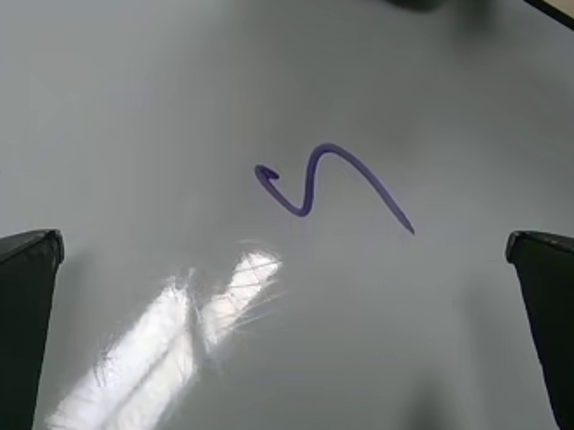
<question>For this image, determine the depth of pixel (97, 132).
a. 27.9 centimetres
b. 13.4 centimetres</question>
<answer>b</answer>
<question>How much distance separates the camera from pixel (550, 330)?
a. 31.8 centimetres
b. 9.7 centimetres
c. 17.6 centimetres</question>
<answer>b</answer>
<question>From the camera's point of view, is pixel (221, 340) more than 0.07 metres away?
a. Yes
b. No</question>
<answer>a</answer>
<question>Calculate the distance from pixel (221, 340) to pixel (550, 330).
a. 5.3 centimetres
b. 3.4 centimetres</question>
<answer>a</answer>
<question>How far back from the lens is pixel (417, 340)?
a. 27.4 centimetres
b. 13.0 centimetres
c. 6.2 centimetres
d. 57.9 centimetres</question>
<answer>b</answer>
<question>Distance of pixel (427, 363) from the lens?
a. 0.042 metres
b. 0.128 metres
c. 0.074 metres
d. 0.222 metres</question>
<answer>b</answer>
